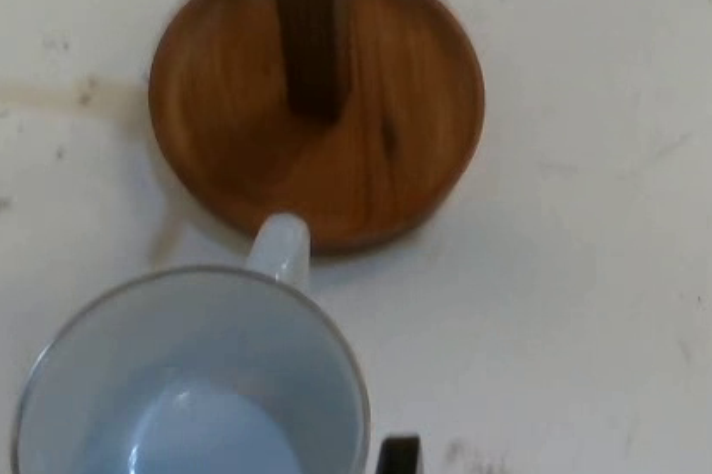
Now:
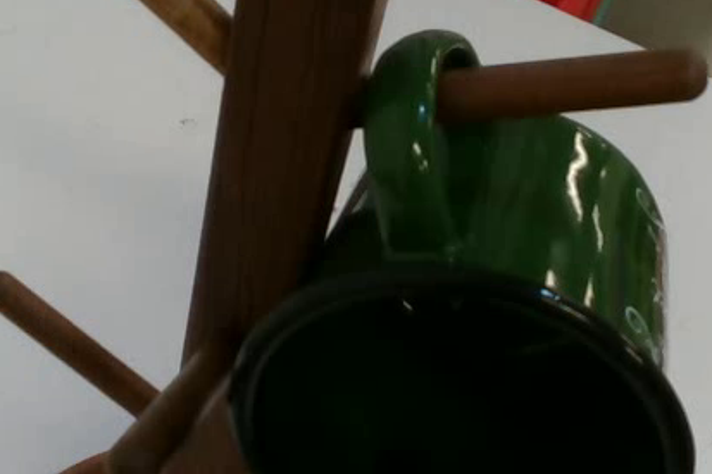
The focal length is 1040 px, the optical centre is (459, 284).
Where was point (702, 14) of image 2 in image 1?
out of view
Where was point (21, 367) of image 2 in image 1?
out of view
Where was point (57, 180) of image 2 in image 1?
out of view
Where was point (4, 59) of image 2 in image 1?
out of view
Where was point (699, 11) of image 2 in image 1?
out of view
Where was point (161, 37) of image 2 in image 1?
out of view
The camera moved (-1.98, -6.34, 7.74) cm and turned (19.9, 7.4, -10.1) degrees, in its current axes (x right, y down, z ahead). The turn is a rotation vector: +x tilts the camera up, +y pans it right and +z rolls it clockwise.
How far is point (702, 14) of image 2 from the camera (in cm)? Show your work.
Match in image 1: out of view, so can't triangulate
Estimated depth ~ 194.1 cm
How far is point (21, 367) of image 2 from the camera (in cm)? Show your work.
Match in image 1: out of view, so can't triangulate
Estimated depth ~ 45.7 cm
